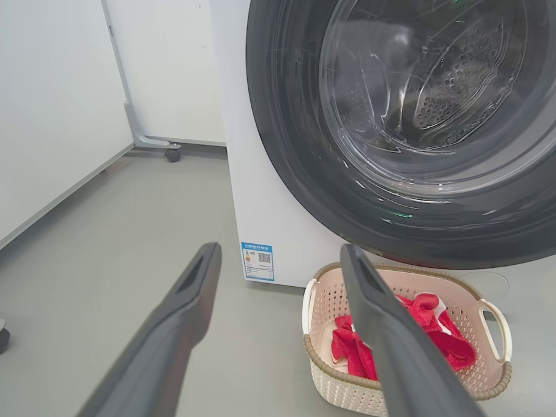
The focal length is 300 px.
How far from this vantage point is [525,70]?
0.349 m

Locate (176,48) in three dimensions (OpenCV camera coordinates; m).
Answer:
(-0.342, -0.539, 1.007)

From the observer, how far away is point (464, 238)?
0.397 m

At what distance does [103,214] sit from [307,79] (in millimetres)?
784

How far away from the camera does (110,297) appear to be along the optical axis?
2.168 feet

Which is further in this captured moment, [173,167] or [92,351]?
[173,167]

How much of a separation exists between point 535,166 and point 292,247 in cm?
38.8

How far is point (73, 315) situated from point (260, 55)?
62.9 centimetres

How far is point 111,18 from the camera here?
0.986m

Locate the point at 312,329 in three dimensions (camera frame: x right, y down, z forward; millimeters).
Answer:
(53, 185, 461)

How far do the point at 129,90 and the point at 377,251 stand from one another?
44.26 inches

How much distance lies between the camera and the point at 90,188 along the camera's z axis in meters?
1.034

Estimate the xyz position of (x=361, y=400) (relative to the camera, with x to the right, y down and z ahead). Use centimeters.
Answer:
(10.7, 24.6, 38.3)

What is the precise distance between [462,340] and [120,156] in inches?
47.06

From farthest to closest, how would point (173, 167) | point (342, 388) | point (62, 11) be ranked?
point (173, 167) > point (62, 11) > point (342, 388)

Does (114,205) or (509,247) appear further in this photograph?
(114,205)

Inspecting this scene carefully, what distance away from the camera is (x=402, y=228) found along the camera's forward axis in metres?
0.440

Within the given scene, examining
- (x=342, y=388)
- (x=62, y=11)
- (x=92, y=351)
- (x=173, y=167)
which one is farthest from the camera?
(x=173, y=167)

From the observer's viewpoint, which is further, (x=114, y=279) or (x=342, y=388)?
(x=114, y=279)

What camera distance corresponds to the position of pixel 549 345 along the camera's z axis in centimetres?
53.5

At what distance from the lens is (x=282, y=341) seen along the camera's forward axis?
0.564 metres

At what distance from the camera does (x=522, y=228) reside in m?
0.374

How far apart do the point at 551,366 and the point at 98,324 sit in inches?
33.32
